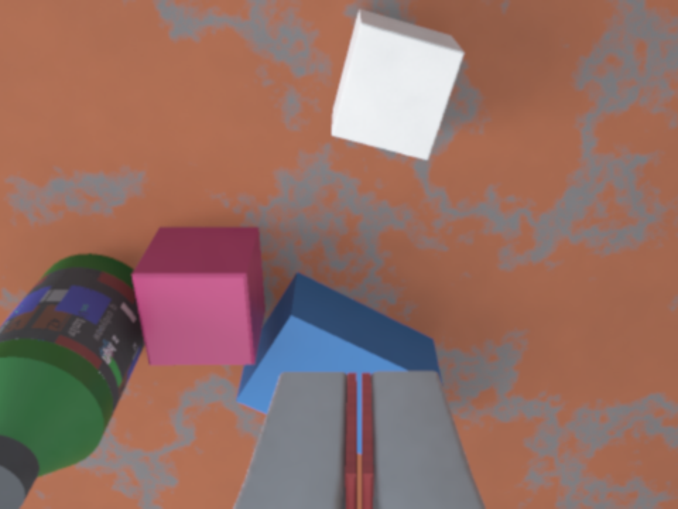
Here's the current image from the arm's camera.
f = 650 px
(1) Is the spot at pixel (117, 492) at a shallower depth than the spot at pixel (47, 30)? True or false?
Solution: false
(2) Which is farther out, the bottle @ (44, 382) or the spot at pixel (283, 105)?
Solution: It's the spot at pixel (283, 105).
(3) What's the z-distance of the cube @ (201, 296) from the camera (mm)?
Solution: Looks like 297 mm.
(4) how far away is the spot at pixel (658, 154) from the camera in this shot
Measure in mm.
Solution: Somewhere near 315 mm.
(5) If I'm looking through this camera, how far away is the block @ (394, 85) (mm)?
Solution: Roughly 262 mm from the viewpoint.
